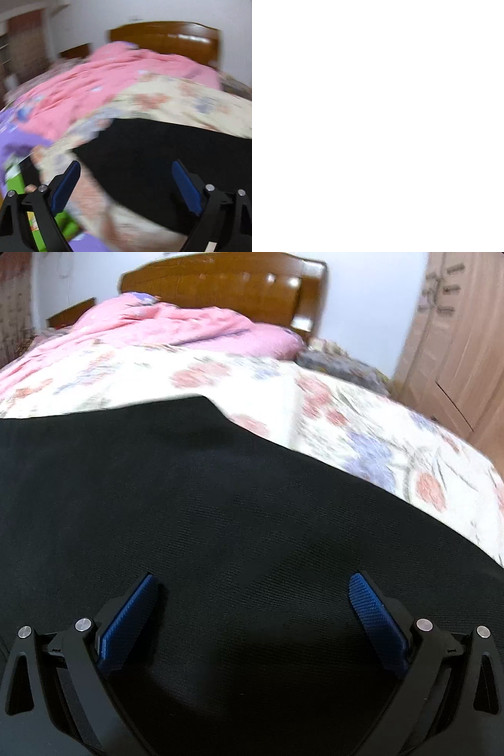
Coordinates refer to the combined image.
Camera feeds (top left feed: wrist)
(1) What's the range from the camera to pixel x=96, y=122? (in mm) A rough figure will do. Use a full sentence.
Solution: Along the camera's viewing axis, pixel x=96, y=122 is 324 mm out.
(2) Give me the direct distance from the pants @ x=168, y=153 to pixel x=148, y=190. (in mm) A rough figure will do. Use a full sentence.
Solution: From the pants @ x=168, y=153 to pixel x=148, y=190 it is 75 mm.
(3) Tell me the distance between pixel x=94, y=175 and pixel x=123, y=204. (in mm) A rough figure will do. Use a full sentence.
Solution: A straight line from pixel x=94, y=175 to pixel x=123, y=204 would be 72 mm long.
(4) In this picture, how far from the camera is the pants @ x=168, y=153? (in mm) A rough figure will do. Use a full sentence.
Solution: The camera's distance to the pants @ x=168, y=153 comes out to 210 mm.
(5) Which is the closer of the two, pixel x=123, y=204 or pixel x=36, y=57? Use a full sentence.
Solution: In this photo, of pixel x=123, y=204 and pixel x=36, y=57, the one closer to the camera is pixel x=123, y=204.
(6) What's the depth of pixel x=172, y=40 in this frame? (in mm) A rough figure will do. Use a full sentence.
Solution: The range from the camera to pixel x=172, y=40 is 1309 mm.
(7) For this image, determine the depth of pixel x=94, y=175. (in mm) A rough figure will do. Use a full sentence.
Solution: The distance between the lens and pixel x=94, y=175 is 201 mm.
